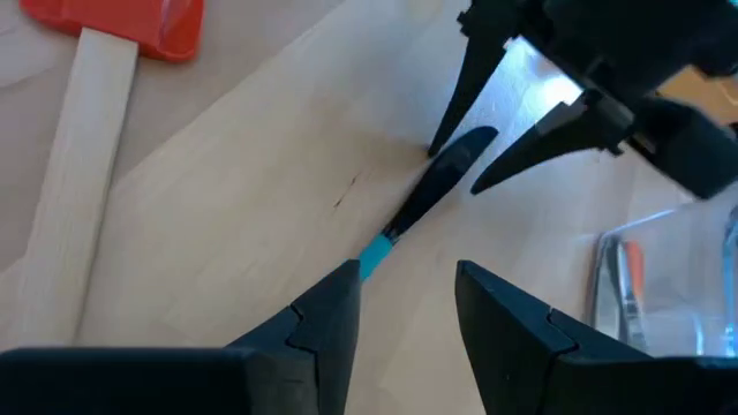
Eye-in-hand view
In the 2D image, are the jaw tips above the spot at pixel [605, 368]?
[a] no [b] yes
[b] yes
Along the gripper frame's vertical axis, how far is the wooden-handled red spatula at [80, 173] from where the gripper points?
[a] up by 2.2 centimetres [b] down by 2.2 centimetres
[a] up by 2.2 centimetres
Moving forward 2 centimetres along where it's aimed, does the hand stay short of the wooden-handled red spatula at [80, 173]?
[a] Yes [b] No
[a] Yes
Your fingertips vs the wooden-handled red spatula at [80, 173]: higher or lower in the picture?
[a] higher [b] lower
[b] lower
